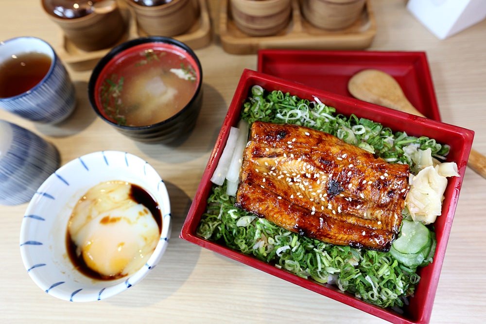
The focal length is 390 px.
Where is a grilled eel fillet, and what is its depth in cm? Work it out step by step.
Position in the image: (321, 187)
Endpoints: (244, 158), (401, 217)
Size in the image = √((401 - 244)² + (217 - 158)²) = 168 px
Actual size ≈ 12.1 cm
Depth = focal length × actual size / size in the image = 390 × 12.1 / 168 = 28.1 cm
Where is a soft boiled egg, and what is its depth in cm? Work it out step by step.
Position in the image: (113, 230)
Endpoints: (88, 274), (137, 186)
Size in the image = √((137 - 88)² + (274 - 186)²) = 101 px
Actual size ≈ 8.0 cm
Depth = focal length × actual size / size in the image = 390 × 8.0 / 101 = 30.9 cm
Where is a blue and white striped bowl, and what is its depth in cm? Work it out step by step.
Position in the image: (58, 216)
Endpoints: (39, 286), (133, 155)
Size in the image = √((133 - 39)² + (286 - 155)²) = 161 px
Actual size ≈ 12.2 cm
Depth = focal length × actual size / size in the image = 390 × 12.2 / 161 = 29.6 cm
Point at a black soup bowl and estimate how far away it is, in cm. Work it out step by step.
Position in the image: (148, 89)
Endpoints: (90, 80), (201, 97)
Size in the image = √((201 - 90)² + (97 - 80)²) = 112 px
Actual size ≈ 10.0 cm
Depth = focal length × actual size / size in the image = 390 × 10.0 / 112 = 34.8 cm
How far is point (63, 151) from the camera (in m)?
0.370
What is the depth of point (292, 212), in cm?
27.4
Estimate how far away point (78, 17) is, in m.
0.361
